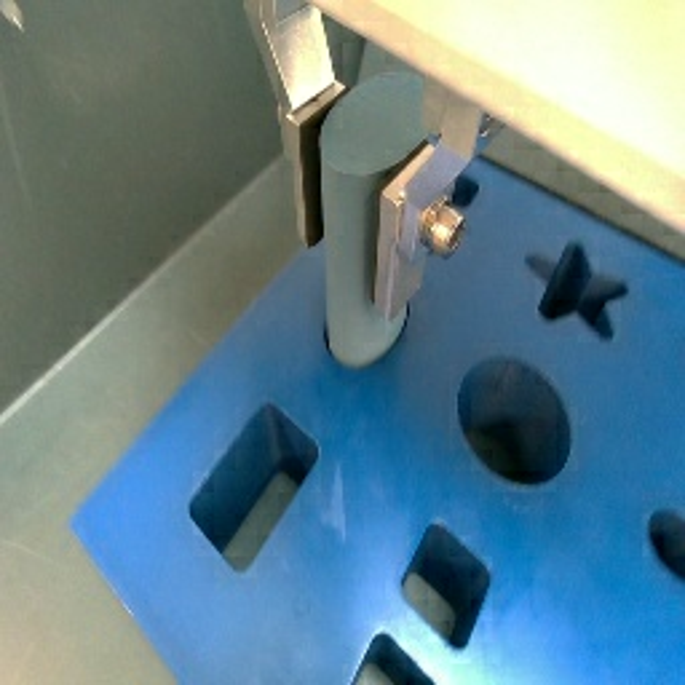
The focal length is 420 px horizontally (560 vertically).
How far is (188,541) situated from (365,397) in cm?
7.4

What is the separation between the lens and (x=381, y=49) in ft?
1.112

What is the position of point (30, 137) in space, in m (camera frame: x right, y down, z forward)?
(-0.144, -0.073, 0.196)

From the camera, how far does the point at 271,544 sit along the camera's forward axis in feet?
0.451

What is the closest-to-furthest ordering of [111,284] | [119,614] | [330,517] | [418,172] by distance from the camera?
[418,172]
[330,517]
[119,614]
[111,284]

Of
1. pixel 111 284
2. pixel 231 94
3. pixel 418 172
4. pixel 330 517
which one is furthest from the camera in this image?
pixel 231 94

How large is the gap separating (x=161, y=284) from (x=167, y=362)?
47 mm

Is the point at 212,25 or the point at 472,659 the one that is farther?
the point at 212,25

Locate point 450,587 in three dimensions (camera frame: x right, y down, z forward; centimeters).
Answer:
(4.5, 7.2, 16.1)

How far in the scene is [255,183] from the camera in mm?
304

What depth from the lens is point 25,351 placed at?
0.716 ft

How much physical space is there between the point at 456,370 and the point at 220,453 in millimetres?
95

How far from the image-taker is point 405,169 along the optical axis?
11.2 cm

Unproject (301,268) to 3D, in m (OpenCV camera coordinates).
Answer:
(-0.016, -0.026, 0.196)

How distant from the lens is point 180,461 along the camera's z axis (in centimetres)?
15.2

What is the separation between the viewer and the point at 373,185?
117 millimetres

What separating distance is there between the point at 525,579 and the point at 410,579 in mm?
55

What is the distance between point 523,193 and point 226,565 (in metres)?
0.197

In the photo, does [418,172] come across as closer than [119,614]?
Yes

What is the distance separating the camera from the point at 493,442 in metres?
0.207

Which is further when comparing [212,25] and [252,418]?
[212,25]

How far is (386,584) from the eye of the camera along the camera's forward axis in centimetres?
13.2

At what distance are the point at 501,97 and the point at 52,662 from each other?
21.2 cm
